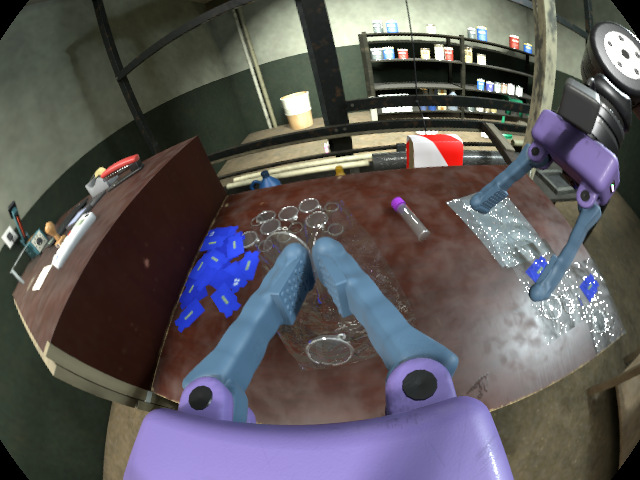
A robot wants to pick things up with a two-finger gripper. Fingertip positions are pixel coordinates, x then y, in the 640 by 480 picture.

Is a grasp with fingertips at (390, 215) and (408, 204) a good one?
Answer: Yes

